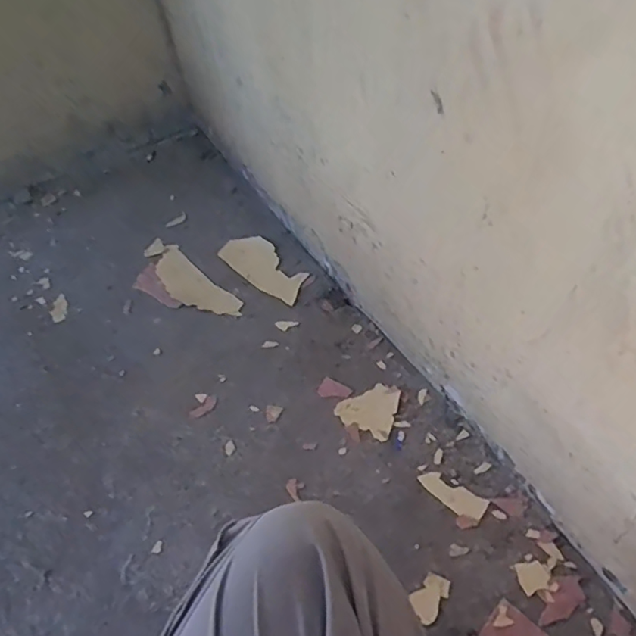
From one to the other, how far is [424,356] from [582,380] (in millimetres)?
280

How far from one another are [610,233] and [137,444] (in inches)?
26.42

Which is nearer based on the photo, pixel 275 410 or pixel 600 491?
pixel 600 491

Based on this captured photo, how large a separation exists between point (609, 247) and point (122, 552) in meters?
0.639

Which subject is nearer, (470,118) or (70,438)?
(470,118)

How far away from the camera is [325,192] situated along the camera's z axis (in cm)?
82.8

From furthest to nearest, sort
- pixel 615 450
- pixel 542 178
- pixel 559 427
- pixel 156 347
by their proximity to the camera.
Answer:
pixel 156 347
pixel 559 427
pixel 615 450
pixel 542 178

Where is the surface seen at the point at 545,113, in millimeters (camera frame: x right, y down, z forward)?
(155, -140, 391)

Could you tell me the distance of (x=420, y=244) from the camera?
0.636 metres

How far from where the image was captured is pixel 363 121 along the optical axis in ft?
2.020

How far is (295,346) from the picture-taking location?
0.877 m

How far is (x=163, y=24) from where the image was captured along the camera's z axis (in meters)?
1.067

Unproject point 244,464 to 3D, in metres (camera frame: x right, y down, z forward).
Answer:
(-0.099, 0.197, 0.770)

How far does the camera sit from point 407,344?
79.2 cm

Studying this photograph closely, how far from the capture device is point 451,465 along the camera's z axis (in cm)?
73.0

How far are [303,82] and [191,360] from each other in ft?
1.447

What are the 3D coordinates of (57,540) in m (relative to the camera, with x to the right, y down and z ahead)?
(-0.333, 0.284, 0.730)

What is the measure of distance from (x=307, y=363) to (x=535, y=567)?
399mm

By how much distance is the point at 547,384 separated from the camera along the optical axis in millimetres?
550

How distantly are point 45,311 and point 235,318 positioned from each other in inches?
13.16

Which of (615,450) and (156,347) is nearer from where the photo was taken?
(615,450)

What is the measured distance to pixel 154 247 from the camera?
105.4 centimetres

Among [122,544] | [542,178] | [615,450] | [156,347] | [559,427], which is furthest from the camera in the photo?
[156,347]
